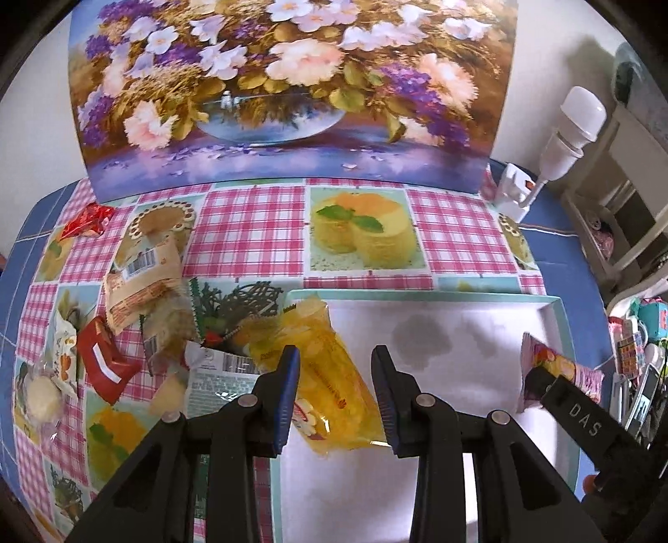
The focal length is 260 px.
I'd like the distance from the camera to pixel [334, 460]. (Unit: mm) about 160 mm
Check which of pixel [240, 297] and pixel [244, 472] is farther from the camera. pixel [240, 297]
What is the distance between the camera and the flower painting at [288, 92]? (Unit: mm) about 209 mm
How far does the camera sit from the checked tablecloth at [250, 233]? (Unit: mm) about 249 mm
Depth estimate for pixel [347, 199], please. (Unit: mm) about 278 mm
